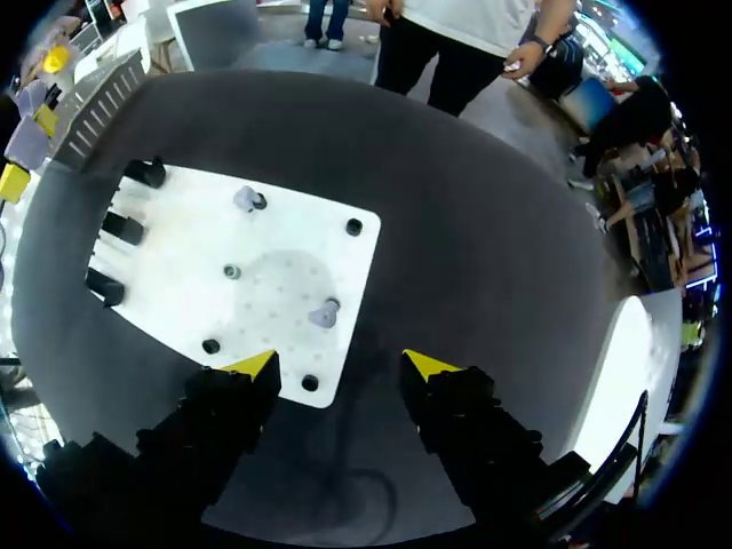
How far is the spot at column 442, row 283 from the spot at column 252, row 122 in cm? 24.3
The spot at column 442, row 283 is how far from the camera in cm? 19.0
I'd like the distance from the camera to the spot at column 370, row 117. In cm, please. 21.8
